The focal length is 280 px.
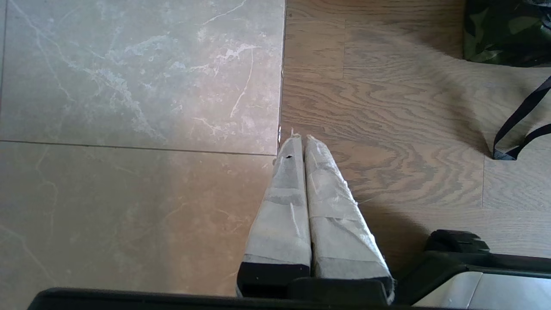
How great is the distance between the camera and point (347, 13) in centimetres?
59.1

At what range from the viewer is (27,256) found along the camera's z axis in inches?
23.86

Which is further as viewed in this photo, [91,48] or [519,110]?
[91,48]

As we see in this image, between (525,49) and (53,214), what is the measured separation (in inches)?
38.60

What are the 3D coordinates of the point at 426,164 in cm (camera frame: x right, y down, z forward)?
(31.7, 1.1, 58.8)

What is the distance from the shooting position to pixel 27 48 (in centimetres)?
60.0

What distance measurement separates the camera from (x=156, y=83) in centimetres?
59.3

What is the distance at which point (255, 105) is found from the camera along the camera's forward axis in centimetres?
59.1

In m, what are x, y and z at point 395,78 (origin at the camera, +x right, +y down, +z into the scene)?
(0.252, -0.172, 0.589)

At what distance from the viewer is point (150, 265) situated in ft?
1.930

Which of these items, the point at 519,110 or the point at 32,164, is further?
the point at 32,164

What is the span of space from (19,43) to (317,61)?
0.649 meters

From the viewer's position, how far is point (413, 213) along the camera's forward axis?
23.16 inches

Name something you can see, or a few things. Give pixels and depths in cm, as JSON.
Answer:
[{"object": "bag", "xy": [503, 30], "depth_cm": 48.0}]

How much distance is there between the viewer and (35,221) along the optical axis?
1.979ft

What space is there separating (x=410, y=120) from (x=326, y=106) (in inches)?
7.13

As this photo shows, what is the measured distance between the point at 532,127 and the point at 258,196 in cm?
59.7
